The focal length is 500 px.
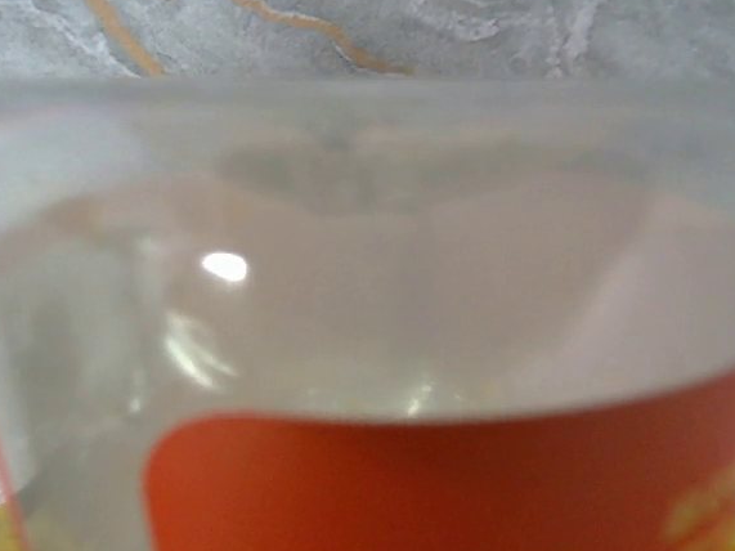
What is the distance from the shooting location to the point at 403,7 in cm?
7.3

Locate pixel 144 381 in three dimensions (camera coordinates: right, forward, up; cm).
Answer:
(-4.6, 10.3, -2.2)

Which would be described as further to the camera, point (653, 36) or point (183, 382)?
point (183, 382)

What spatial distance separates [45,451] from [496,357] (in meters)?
0.096

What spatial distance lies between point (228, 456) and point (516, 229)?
0.067m

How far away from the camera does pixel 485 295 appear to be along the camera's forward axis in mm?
94

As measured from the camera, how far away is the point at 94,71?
0.243 ft

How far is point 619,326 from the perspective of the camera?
0.099 metres

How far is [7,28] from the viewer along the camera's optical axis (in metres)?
0.072

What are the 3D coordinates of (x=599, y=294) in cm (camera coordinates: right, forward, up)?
(4.4, 9.6, -0.4)

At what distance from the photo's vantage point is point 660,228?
92 mm

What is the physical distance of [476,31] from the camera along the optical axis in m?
0.074

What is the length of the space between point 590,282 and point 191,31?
0.081 metres

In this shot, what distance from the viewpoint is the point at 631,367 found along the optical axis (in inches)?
3.99

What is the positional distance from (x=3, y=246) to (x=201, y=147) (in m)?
0.045

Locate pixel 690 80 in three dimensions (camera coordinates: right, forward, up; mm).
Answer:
(50, 78, 30)

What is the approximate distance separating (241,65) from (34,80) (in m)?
0.032

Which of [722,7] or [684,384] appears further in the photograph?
[684,384]

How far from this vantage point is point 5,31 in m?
0.072

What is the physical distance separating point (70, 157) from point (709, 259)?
4.71 inches
